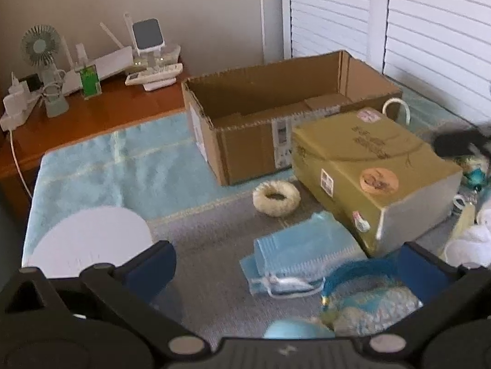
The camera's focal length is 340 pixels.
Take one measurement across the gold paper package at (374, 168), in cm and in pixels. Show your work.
Real size ≈ 14.1 cm
Endpoints: (326, 117), (430, 228)
Apparent size = √((430 − 326)² + (228 − 117)²) = 152 px
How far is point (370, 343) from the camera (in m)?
0.06
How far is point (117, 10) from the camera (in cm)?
78.7
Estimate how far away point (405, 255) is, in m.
0.12
